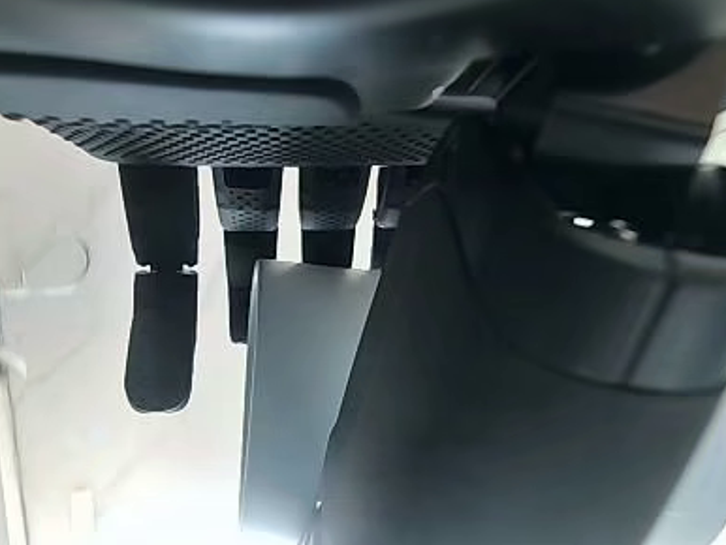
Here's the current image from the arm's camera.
Which of the two, point <347, 513> or point <414, 96>, is further from the camera?
A: point <414, 96>
B: point <347, 513>
=> B
Tell me the distance from the viewpoint to point <493, 265>.
A: 340 millimeters
B: 111 millimeters
C: 63 millimeters
D: 194 millimeters
=> C
What's the depth to point <98, 74>?
A: 237 millimeters
B: 58 millimeters
C: 117 millimeters
=> B
